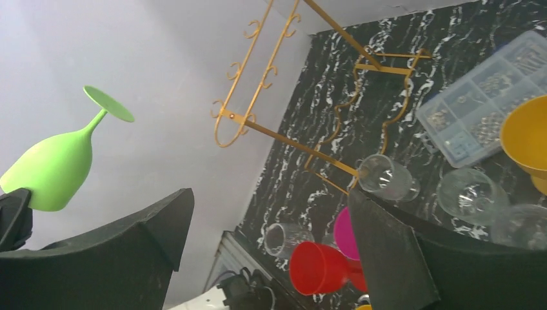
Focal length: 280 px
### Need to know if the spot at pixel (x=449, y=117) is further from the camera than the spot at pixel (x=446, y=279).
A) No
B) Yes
B

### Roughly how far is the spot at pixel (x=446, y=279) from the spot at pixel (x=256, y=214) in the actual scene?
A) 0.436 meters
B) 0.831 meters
B

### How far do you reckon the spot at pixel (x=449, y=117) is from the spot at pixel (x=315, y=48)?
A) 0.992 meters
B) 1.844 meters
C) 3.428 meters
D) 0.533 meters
D

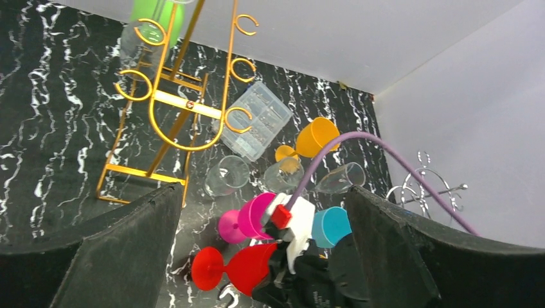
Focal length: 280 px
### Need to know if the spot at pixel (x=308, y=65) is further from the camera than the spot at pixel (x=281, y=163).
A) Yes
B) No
A

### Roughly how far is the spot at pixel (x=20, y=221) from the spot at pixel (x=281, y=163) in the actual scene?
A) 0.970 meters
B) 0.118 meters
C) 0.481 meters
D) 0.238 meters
C

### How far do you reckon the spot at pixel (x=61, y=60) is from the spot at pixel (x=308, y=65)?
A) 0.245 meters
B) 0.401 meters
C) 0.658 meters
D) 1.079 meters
C

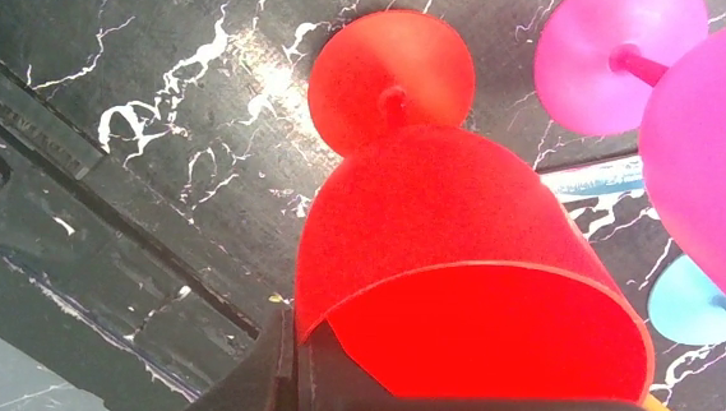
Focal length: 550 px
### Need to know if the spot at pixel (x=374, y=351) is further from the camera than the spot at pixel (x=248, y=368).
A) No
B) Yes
B

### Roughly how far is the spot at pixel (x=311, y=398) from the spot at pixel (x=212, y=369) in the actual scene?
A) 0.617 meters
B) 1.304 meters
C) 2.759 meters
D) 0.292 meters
D

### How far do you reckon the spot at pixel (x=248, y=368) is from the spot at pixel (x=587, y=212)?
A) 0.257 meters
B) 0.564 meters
A

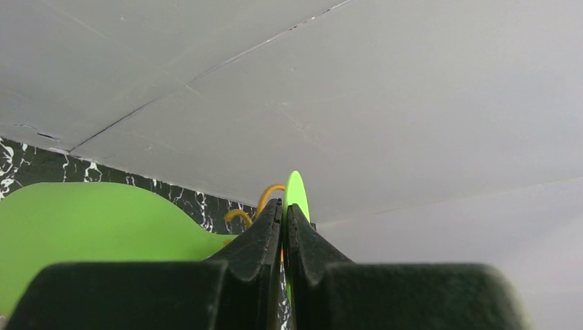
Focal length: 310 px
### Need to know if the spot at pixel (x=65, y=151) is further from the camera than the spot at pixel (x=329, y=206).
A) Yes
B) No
B

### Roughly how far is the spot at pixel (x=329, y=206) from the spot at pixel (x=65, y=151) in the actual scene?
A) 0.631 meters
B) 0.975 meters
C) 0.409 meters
A

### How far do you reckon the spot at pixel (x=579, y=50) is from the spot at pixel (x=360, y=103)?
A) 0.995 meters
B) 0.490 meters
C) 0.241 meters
C

